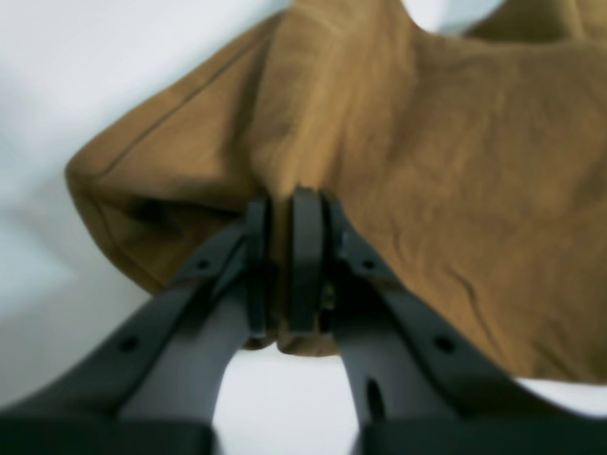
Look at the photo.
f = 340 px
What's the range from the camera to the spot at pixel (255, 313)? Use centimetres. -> Roughly 9.8 centimetres
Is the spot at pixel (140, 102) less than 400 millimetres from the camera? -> Yep
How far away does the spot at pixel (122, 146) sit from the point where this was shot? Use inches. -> Roughly 5.2 inches
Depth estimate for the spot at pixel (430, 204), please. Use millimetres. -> Roughly 145 millimetres
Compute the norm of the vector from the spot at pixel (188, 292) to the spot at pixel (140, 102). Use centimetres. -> Roughly 11.0 centimetres
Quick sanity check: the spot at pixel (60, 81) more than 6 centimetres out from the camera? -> Yep
